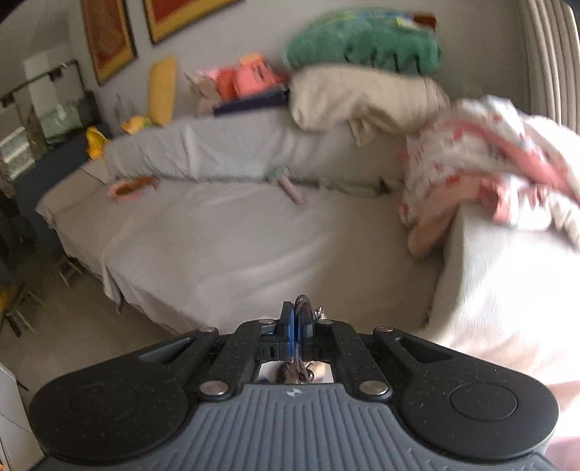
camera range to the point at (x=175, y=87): 1193 millimetres
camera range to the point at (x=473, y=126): 357 millimetres
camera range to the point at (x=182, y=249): 770 millimetres
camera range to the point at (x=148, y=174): 1423 millimetres
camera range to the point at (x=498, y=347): 216 millimetres
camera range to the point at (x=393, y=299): 493 millimetres
